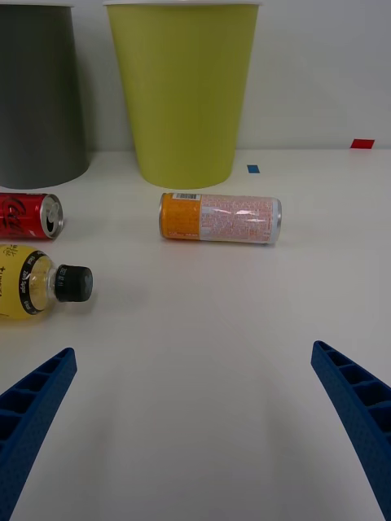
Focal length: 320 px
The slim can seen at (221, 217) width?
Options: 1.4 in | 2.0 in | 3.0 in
2.0 in

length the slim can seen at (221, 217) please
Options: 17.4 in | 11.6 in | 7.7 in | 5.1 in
5.1 in

